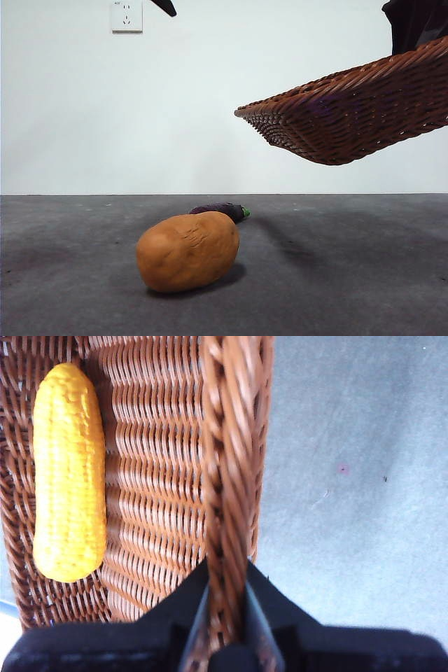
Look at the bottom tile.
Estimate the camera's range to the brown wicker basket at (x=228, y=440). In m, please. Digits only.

0.098

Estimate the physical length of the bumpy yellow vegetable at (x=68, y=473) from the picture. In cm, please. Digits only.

14.6

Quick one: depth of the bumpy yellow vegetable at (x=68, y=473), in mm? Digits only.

205

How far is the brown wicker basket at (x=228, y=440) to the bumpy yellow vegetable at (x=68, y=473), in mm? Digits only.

149

